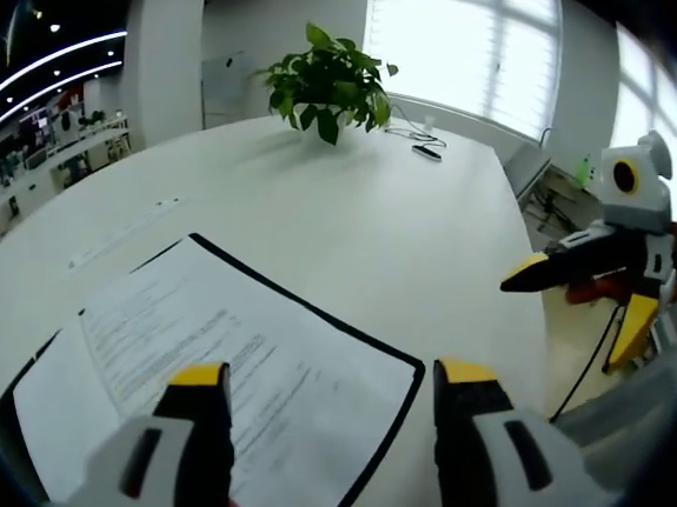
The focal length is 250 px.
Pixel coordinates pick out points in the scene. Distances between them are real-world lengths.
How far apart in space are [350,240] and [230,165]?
1.238ft

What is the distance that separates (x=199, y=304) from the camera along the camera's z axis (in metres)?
0.20

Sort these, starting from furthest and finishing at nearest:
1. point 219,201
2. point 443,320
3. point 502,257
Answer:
point 219,201, point 502,257, point 443,320

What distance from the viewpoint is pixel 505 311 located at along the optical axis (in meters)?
0.24

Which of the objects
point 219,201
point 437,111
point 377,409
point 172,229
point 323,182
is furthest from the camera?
point 437,111

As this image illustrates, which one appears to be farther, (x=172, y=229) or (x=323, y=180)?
(x=323, y=180)

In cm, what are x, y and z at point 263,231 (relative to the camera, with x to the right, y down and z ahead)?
(-10.0, -3.0, 31.9)

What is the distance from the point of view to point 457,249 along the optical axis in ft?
1.09

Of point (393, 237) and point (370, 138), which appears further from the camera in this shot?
point (370, 138)

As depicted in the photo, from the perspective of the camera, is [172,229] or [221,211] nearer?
[172,229]

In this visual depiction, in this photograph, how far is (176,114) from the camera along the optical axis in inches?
75.46

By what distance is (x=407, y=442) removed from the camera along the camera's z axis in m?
0.14

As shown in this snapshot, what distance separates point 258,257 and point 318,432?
0.661 ft

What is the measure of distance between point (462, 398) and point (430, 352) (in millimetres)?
145

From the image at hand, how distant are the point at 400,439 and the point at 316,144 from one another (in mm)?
730

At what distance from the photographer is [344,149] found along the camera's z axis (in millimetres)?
670

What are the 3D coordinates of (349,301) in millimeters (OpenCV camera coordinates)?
(11, 47, 241)

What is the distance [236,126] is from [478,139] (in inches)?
73.19

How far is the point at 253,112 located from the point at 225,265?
2963 mm

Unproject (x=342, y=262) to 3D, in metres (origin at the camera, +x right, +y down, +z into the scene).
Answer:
(0.004, 0.011, 0.286)

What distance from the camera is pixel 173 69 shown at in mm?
1576

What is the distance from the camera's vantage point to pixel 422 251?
32.0cm

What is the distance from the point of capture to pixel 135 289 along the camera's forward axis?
0.20m
